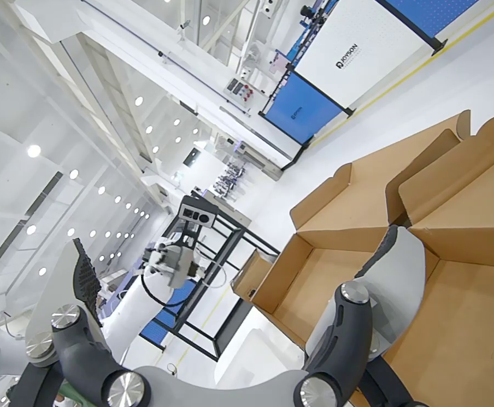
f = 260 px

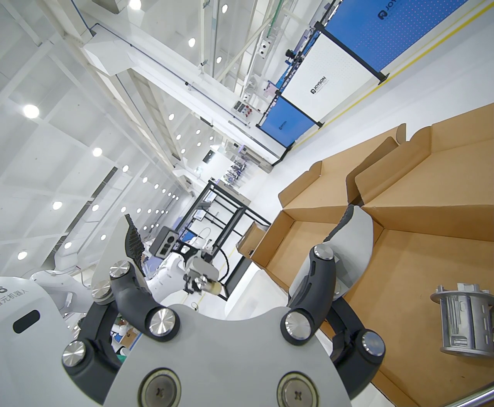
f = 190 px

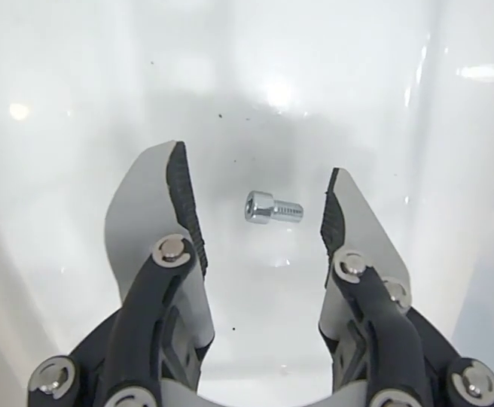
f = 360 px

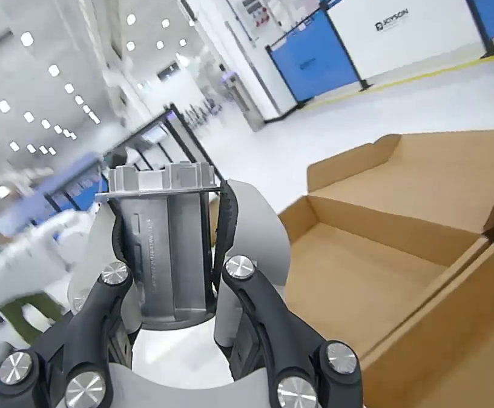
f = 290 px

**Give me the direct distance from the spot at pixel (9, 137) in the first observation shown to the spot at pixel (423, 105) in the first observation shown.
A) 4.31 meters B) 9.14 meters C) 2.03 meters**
A

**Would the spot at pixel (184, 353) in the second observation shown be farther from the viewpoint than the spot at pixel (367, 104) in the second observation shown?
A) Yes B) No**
B

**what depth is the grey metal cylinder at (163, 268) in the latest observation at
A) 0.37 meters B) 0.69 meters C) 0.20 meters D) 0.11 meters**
D

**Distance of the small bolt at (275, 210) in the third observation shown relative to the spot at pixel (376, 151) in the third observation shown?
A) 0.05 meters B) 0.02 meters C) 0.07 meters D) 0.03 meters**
A

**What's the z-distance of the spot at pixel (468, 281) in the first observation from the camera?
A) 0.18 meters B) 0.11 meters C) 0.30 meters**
C

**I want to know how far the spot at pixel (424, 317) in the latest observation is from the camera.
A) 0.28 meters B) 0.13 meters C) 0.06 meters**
A

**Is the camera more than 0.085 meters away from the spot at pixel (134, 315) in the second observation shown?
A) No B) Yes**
A

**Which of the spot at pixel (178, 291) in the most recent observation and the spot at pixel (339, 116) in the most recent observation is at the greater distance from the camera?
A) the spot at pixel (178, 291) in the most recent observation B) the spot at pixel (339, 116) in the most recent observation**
B

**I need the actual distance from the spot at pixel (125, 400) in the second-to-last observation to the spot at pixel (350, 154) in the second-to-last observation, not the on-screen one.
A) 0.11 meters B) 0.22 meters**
A

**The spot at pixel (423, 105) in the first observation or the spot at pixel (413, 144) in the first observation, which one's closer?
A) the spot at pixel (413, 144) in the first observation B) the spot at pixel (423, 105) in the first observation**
A

